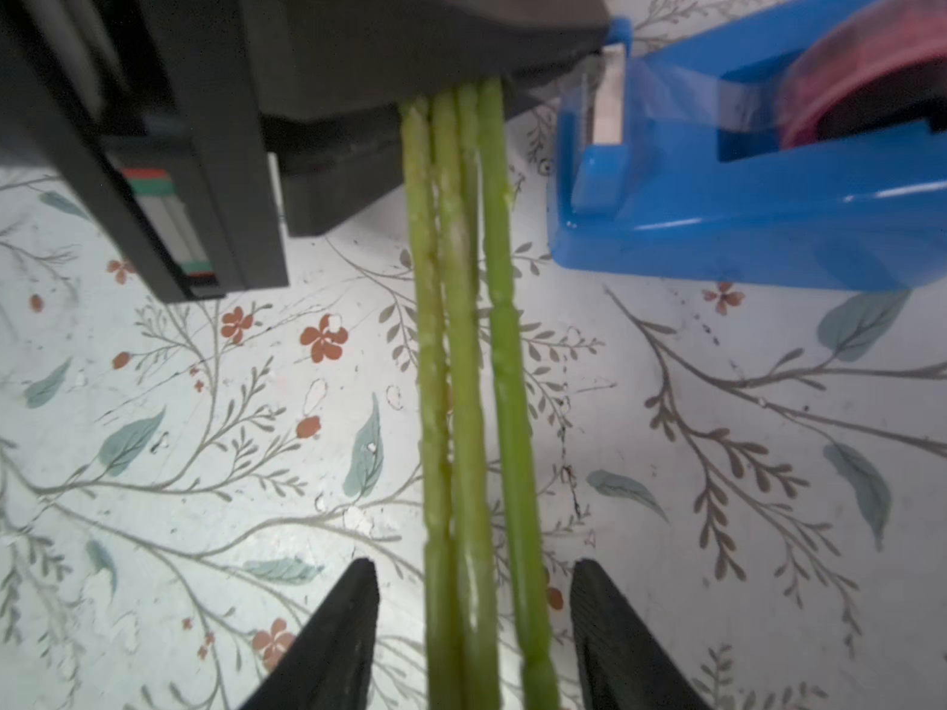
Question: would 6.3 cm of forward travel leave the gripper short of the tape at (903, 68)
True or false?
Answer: False.

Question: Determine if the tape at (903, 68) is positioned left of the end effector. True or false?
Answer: False.

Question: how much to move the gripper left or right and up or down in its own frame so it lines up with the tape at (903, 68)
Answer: Right: 8.1 cm and up: 9.9 cm.

